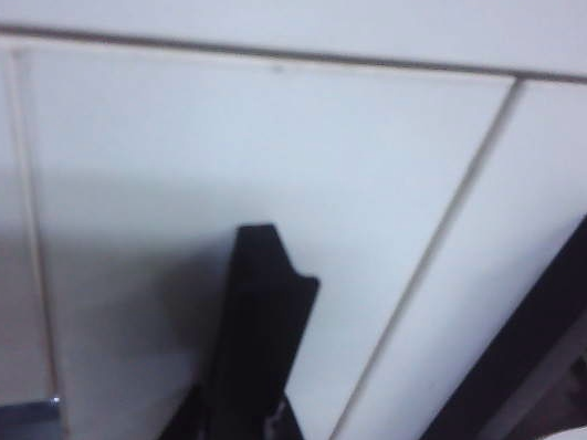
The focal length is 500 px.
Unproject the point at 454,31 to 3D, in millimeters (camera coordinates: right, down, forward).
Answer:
(24, -28, 75)

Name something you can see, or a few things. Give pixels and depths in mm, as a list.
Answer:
- handle (264, 315): 75 mm

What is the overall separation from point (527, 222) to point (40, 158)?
0.300 feet

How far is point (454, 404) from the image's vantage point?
0.457ft

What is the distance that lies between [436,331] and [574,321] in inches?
1.12

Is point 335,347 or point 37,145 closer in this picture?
point 37,145

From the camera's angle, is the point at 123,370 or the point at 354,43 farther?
the point at 123,370

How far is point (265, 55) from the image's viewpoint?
69 mm

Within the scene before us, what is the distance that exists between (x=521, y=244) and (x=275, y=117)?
6.5 centimetres

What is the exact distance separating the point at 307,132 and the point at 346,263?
3.2 centimetres

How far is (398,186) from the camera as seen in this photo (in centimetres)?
9.0

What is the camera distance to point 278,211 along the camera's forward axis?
0.086m

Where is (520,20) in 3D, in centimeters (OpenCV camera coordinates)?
(3.4, -3.0, 7.7)

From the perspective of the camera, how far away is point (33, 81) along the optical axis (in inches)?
2.42

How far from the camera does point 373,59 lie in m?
0.074

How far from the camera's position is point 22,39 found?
5.8 cm

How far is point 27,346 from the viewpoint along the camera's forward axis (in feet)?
0.284

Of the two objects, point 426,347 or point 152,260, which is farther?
point 426,347
